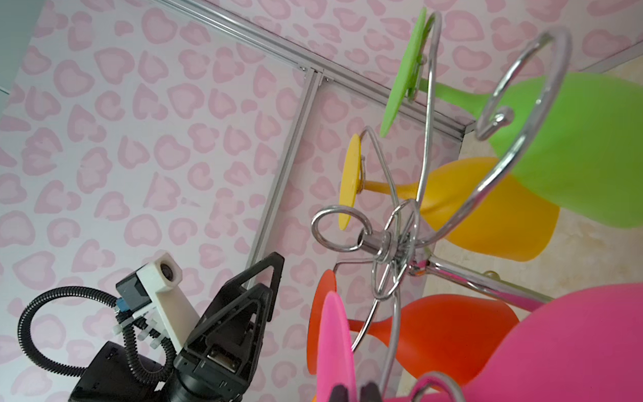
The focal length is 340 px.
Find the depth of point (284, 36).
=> 79.3 centimeters
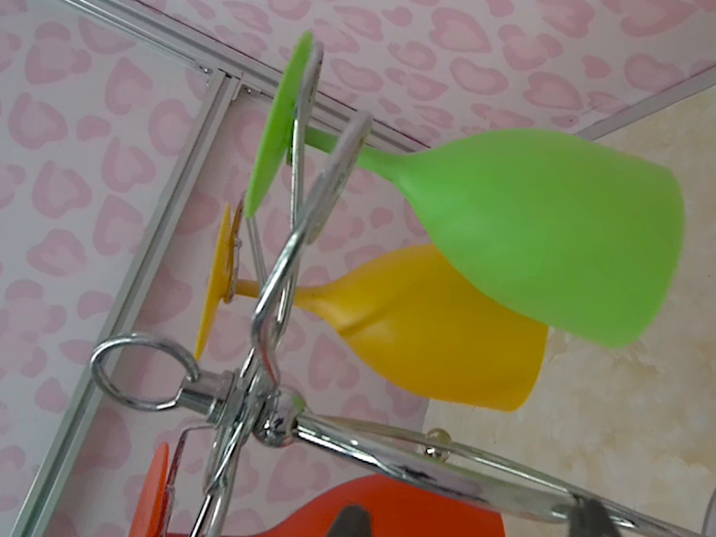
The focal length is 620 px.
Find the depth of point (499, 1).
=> 56.1 centimeters
